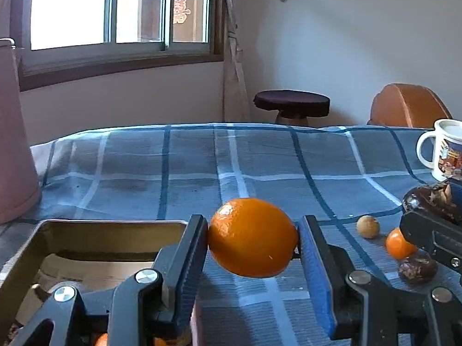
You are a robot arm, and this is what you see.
Which statement about distance from the camera is true: the large orange located at 253,240 is nearer or the printed white mug is nearer?
The large orange is nearer

To shift the view from the tan round fruit located at 369,227 toward the printed white mug, should the camera pan right or left?
Right

If this photo were printed on clear film and viewed from the back, would the printed white mug be on the right or left of the tan round fruit located at 369,227?
Left

A time-of-flight sensor at the camera times light round trips. Which gives the shorter round trip: the printed white mug or the large orange located at 253,240?
The large orange

